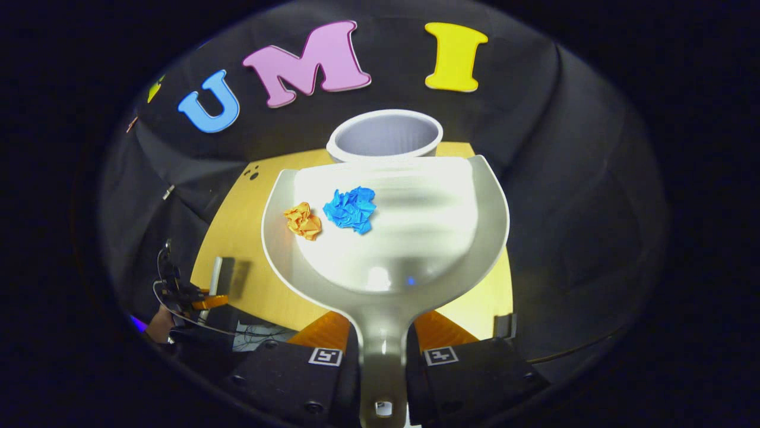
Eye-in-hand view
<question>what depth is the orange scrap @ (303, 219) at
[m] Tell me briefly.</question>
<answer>From the viewpoint of this photo, the orange scrap @ (303, 219) is 0.167 m away.</answer>
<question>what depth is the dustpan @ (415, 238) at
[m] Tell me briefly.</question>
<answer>From the viewpoint of this photo, the dustpan @ (415, 238) is 0.163 m away.</answer>
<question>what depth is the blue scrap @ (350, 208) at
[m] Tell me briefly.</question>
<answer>From the viewpoint of this photo, the blue scrap @ (350, 208) is 0.170 m away.</answer>
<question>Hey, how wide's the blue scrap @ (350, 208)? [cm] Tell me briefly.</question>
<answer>The physical width of the blue scrap @ (350, 208) comes out to 4.3 cm.</answer>
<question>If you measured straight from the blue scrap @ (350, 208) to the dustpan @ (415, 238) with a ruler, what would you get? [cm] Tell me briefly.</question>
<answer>The blue scrap @ (350, 208) and the dustpan @ (415, 238) are 6.6 cm apart.</answer>
